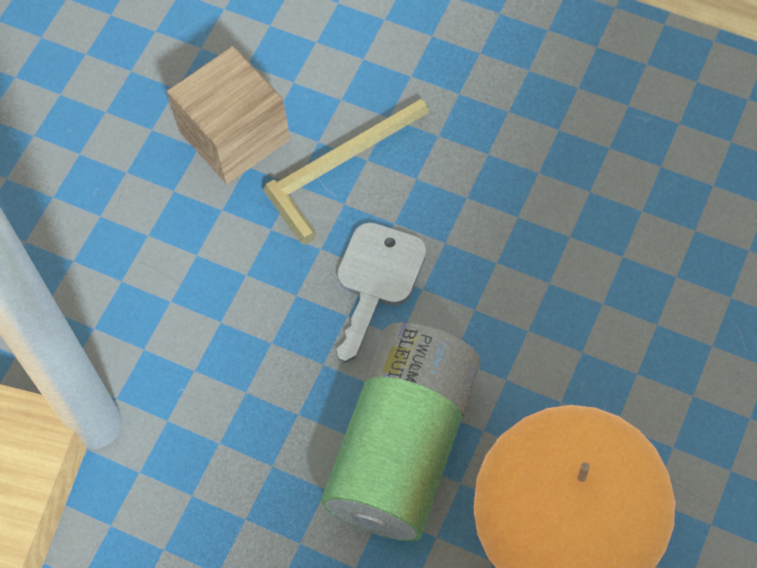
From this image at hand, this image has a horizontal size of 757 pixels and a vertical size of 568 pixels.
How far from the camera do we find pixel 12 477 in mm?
446

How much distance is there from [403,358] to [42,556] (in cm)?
13.0

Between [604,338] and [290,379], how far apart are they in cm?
10.7

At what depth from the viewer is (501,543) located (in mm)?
410

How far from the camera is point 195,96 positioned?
49.2 cm

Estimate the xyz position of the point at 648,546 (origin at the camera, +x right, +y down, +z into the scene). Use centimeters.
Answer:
(7.7, 7.5, 40.5)

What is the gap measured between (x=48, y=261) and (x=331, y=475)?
136mm

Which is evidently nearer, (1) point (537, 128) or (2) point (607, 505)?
(2) point (607, 505)

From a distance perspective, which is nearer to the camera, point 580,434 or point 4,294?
point 4,294

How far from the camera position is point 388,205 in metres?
0.50

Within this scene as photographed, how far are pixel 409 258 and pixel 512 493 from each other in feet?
0.37

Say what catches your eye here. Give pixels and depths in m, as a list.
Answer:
- battery (401, 432): 0.433 m
- key (377, 276): 0.488 m

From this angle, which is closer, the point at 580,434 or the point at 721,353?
the point at 580,434

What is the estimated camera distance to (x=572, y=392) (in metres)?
0.47

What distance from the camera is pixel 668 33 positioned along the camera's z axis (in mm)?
530

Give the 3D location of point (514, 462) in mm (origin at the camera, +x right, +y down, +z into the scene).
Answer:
(39, 51, 410)

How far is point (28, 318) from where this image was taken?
14.77 inches

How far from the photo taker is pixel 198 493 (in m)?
0.46
